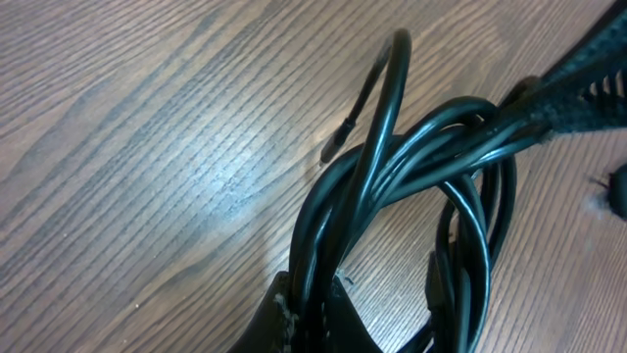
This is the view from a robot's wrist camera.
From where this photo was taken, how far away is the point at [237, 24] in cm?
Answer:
24.4 centimetres
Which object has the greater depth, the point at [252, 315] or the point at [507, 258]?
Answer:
the point at [507, 258]
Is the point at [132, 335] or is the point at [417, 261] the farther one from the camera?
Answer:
the point at [417, 261]
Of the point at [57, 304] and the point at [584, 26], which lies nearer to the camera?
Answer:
the point at [57, 304]
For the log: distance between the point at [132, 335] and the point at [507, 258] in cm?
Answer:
28.7 centimetres
